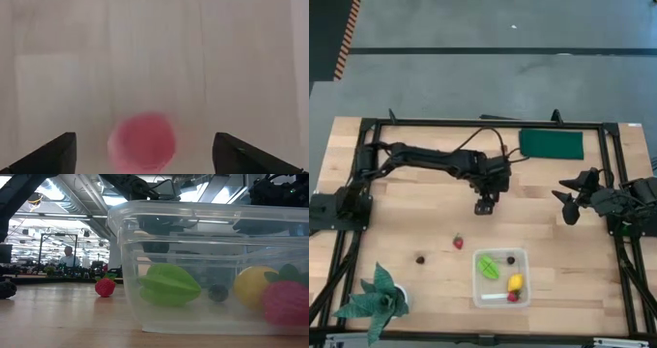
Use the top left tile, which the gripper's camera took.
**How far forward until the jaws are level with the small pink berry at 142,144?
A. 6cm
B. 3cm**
B.

